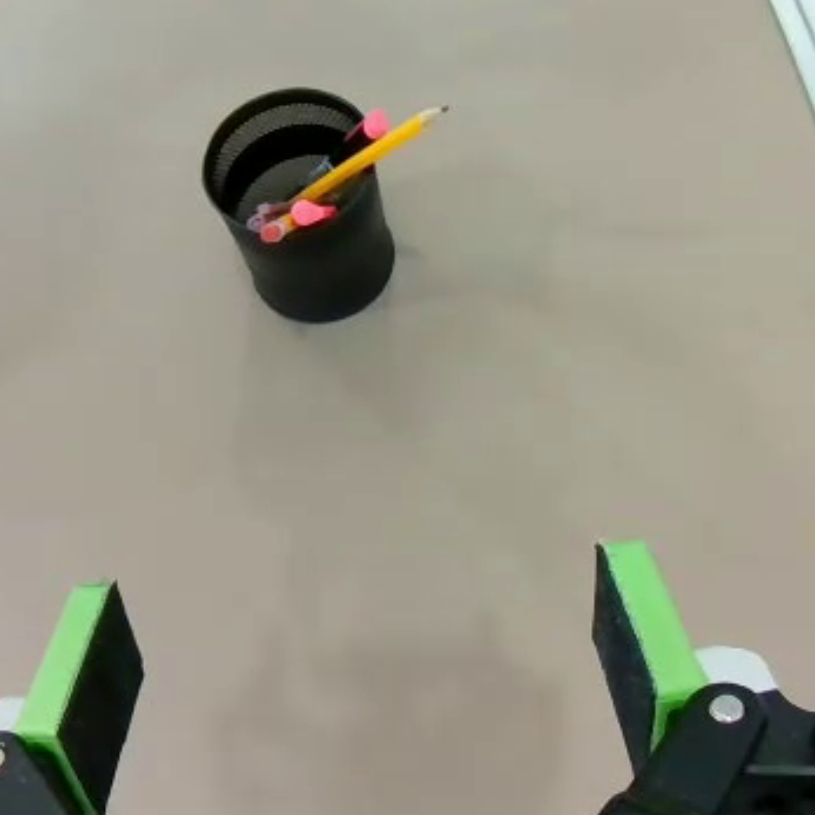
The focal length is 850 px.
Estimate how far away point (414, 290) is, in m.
0.464
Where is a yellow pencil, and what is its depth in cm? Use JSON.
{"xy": [332, 182], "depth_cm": 36.3}
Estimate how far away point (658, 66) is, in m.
0.499
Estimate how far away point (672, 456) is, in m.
0.410
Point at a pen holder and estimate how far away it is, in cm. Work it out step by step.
Position in the image: (327, 271)
Endpoints: (268, 95), (325, 321)
Size in pixels = sqrt((325 - 268)^2 + (321 - 95)^2) = 233 px
Real size ≈ 12.2 cm
Depth = focal length * real size / size in pixels = 850 * 12.2 / 233 = 44.5 cm
